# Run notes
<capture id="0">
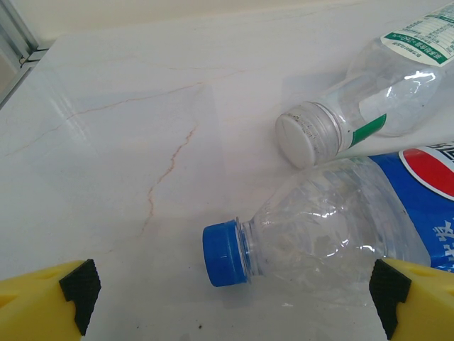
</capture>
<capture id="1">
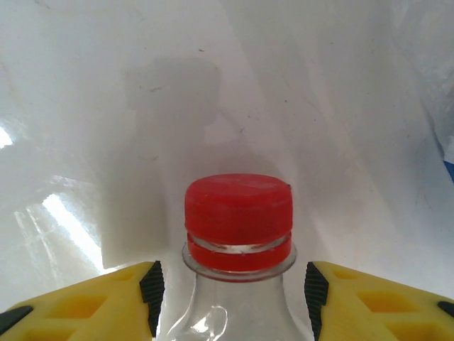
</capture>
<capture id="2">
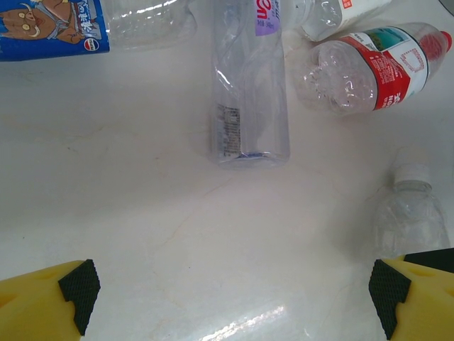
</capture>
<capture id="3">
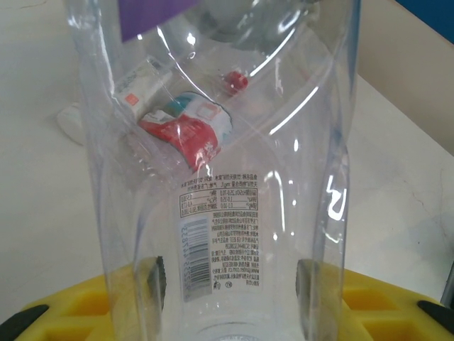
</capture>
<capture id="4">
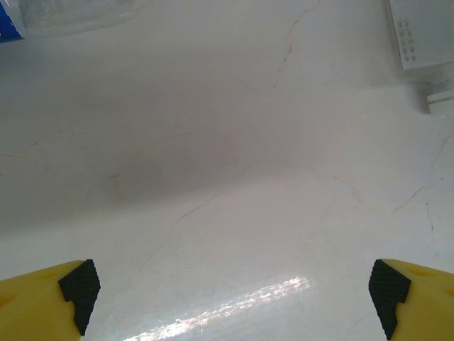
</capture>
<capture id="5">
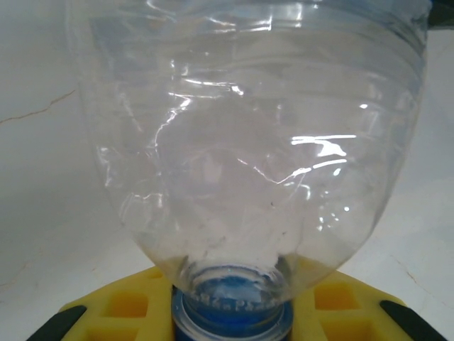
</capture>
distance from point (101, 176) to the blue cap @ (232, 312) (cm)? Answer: About 19.2 centimeters apart.
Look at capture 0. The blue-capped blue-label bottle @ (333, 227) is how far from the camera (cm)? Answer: Looks like 12.9 centimeters.
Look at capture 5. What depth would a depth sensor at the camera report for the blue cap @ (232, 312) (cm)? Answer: I'd say 5.4 centimeters.
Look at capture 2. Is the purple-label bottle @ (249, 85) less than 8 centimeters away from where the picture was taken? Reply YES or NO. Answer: NO
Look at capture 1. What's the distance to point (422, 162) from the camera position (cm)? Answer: Roughly 11.4 centimeters from the viewpoint.
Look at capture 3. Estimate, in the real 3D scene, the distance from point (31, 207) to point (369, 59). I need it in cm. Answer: Around 66.7 centimeters.
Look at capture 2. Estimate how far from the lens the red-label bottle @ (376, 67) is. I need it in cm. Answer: Roughly 23.6 centimeters from the viewpoint.
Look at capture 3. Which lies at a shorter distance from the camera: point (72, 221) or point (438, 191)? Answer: point (72, 221)
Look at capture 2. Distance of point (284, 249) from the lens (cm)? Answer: Looks like 23.3 centimeters.
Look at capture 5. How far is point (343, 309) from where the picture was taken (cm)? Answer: I'd estimate 6.7 centimeters.
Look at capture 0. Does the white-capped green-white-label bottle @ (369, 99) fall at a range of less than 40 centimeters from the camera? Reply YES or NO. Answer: YES
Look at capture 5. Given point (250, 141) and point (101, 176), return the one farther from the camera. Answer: I'd go with point (250, 141).
